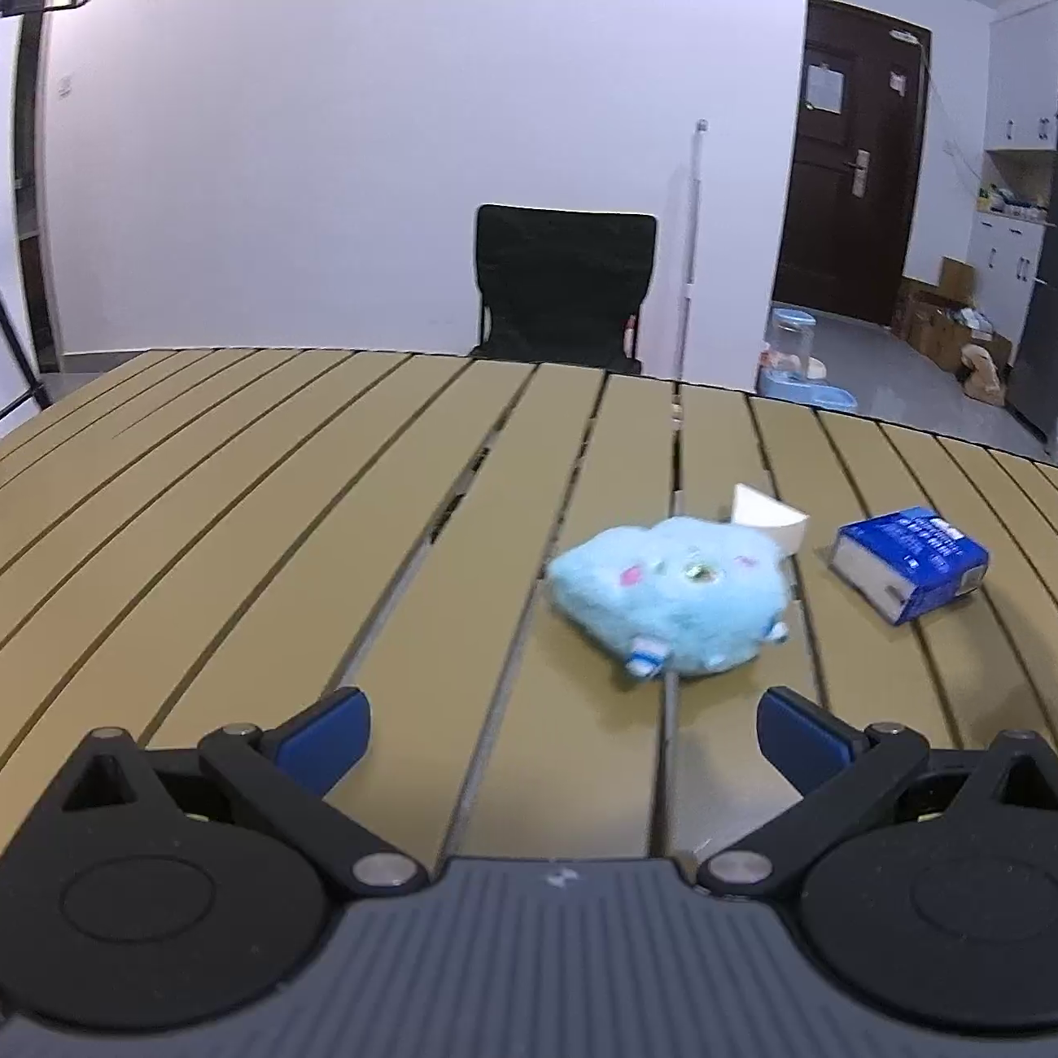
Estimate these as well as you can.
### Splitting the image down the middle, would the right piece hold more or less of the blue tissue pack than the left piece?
more

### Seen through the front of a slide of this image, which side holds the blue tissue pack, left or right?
right

